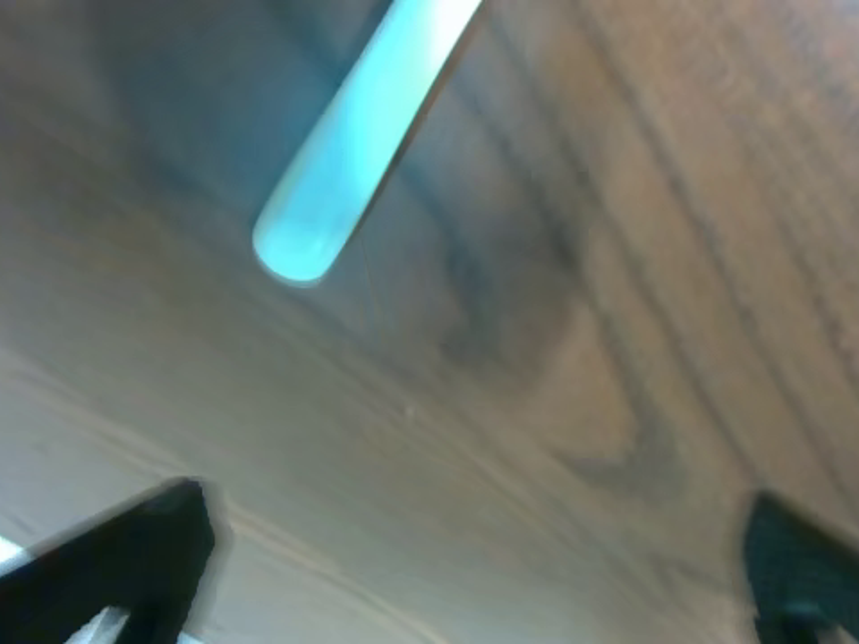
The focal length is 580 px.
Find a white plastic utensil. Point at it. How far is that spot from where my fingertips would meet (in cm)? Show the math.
Where the fingertips would meet: at (467, 532), depth ~ 9.5 cm
White plastic utensil: at (333, 177), depth ~ 13.9 cm
Forward = object depth - fingertip depth = 13.9 - 9.5 = 4.4 cm
Right of the fingertips ~ -3.2 cm
Down from the fingertips ~ -6.9 cm
Distance = sqrt(forward**2 + right**2 + down**2) = sqrt(4.4**2 + (-3.2)**2 + (-6.9)**2) = 8.8 cm
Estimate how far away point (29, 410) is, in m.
0.286
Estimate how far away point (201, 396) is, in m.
0.233
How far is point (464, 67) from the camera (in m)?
0.116
